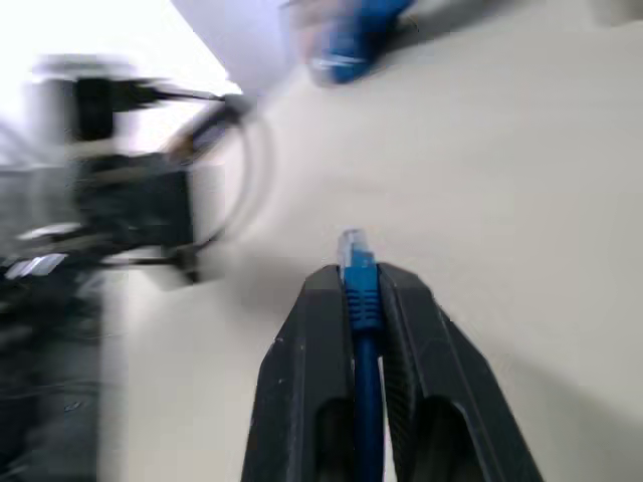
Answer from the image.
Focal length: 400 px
depth of the plug seen at (354, 252): 9.3 centimetres
the spot at pixel (371, 398) observed depth: 7.1 centimetres
camera-to-spot at pixel (365, 307) distance: 8.2 centimetres
the spot at pixel (397, 278) depth value: 8.3 centimetres
distance from camera to the spot at pixel (495, 382): 6.4 centimetres
the spot at pixel (362, 399) distance from viewpoint: 7.1 centimetres
the spot at pixel (474, 366) z-depth: 6.5 centimetres
the spot at pixel (419, 325) distance to camera: 7.0 centimetres
